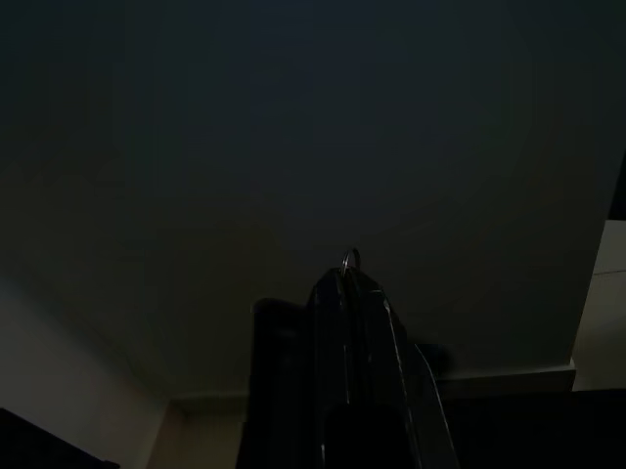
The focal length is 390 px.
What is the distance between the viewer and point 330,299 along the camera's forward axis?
0.09m

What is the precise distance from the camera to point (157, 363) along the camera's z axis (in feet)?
2.66

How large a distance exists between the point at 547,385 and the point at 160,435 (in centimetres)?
83.7

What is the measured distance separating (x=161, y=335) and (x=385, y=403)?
774 millimetres

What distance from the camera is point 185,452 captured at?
2.865 feet

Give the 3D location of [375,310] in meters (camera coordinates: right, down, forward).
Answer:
(0.013, 0.016, 0.086)

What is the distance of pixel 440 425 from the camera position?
2.63 inches

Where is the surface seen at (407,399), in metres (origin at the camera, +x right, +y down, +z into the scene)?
(0.016, 0.028, 0.067)

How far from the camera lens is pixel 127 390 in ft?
2.77

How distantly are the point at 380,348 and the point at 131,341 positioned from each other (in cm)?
81.8

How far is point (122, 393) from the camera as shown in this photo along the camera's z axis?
0.83 meters

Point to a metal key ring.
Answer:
(351, 260)

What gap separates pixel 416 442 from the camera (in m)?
0.06

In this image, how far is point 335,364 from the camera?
7.2cm
